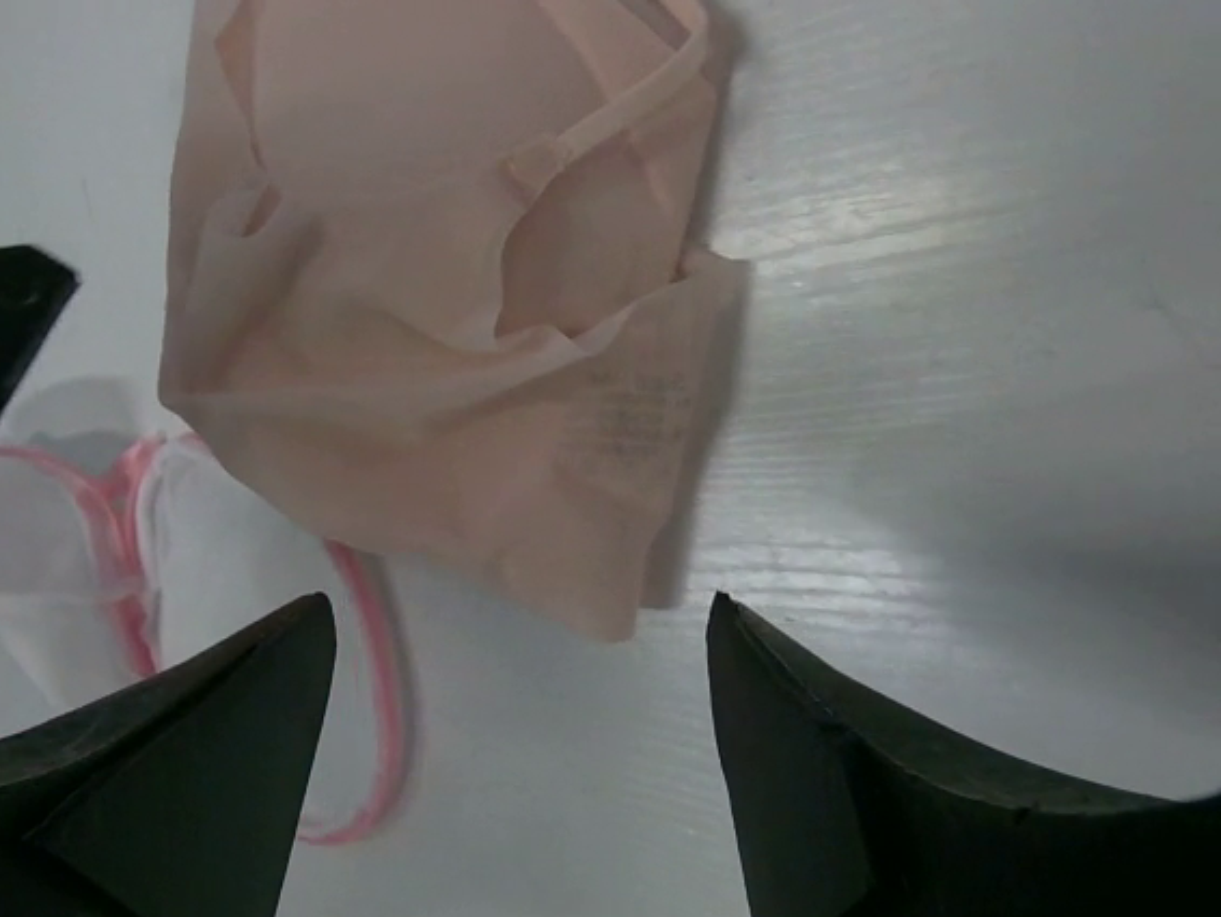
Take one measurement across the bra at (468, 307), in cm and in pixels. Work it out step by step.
Actual size ≈ 13.8 cm
Endpoints: (166, 288), (741, 326)
Size in pixels = √((741 - 166)² + (326 - 288)²) = 576 px
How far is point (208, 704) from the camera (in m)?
0.096
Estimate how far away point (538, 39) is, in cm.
18.5
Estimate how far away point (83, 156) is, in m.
0.324
